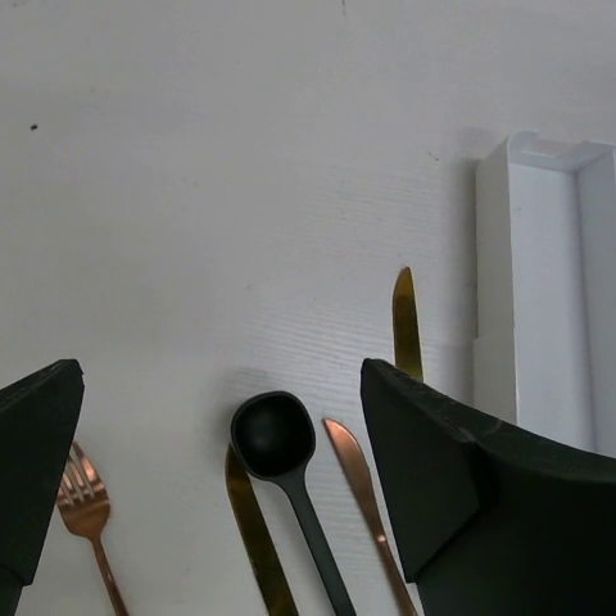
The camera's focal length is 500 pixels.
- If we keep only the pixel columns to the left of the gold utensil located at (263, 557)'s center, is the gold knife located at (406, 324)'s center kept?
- No
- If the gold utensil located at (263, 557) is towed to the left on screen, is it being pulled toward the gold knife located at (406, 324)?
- No
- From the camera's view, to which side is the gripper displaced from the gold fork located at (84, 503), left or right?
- Right
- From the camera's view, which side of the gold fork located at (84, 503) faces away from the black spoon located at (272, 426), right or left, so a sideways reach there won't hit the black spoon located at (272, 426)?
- Left
